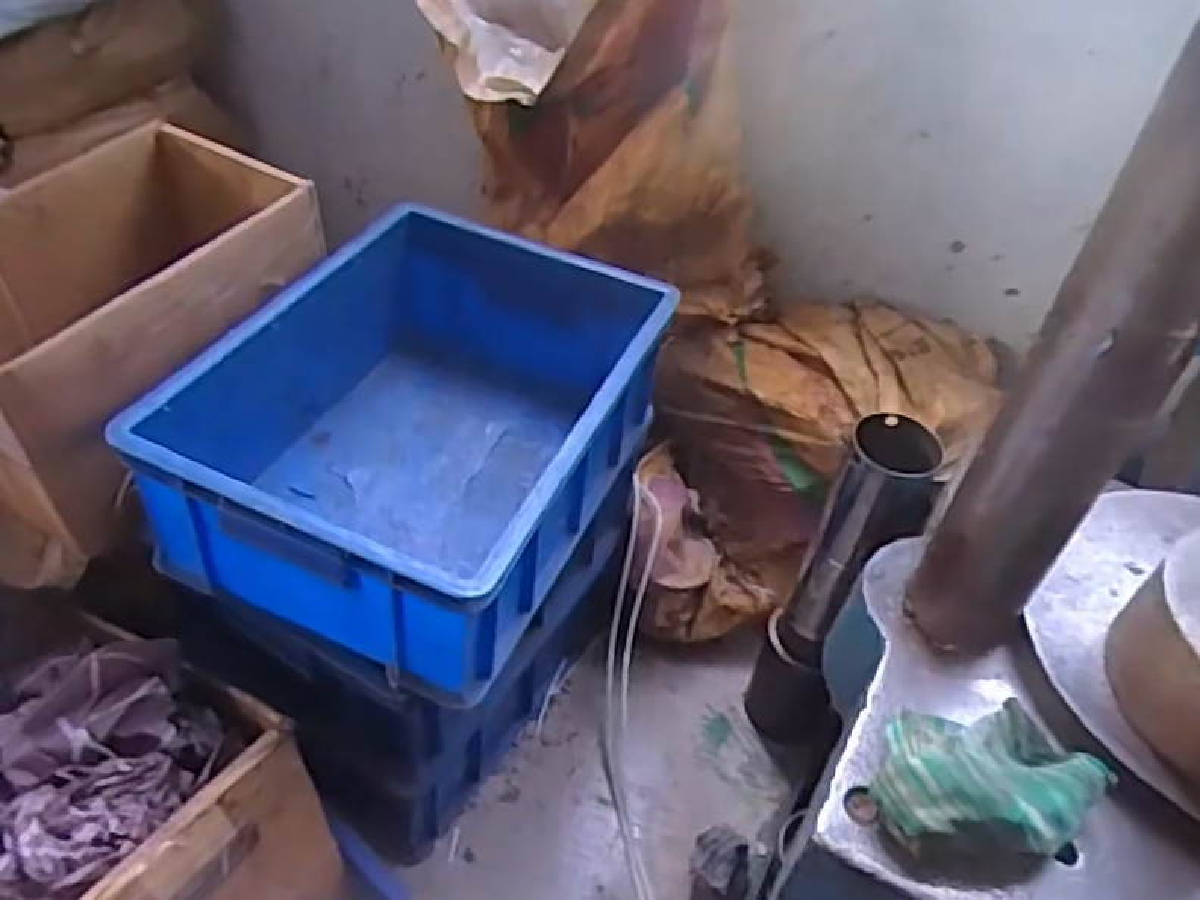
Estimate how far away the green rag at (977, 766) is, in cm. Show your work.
Opposite edges: (870, 783), (1114, 782)
Real span ~ 12.7 cm
Span in the image = sqrt((1114 - 870)**2 + (783 - 782)**2) = 244 px
Focal length ~ 920 px
Distance from the camera = focal length * real span / span in the image = 920 * 12.7 / 244 = 47.9 cm
